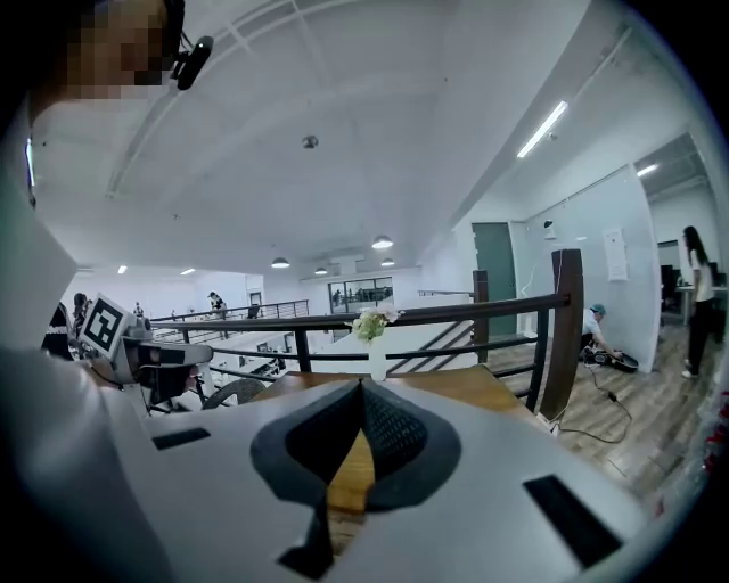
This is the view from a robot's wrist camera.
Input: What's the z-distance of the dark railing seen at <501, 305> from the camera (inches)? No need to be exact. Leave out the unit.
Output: 29
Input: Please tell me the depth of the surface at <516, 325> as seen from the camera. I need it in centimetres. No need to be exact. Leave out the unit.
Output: 286
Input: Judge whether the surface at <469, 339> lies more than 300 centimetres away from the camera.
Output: No
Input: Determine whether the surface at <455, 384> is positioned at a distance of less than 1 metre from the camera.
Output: Yes
